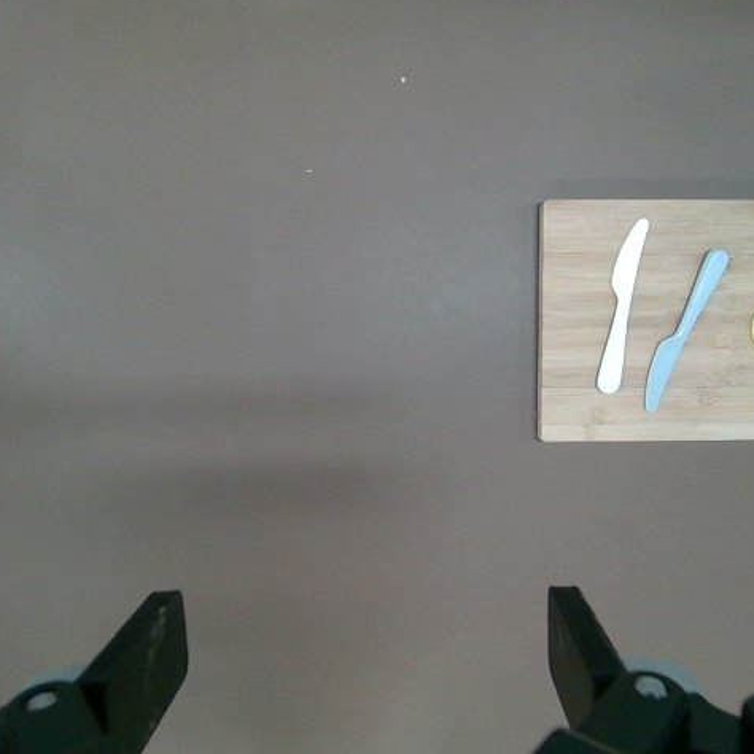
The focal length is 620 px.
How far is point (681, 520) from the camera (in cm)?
63.6
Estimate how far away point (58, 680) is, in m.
0.639
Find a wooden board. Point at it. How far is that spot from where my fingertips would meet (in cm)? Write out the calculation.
Where the fingertips would meet: pixel (367, 599), depth ≈ 16.4 cm
Wooden board: pixel (703, 320), depth ≈ 60.5 cm
Ahead = object depth − fingertip depth = 60.5 − 16.4 = 44.1 cm
Right of the fingertips ≈ 30.3 cm
Down from the fingertips ≈ -11.3 cm
Straight-line distance = √(ahead² + right² + down²) = √(44.1² + 30.3² + (-11.3)²) = 54.7 cm
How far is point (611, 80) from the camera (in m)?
0.601
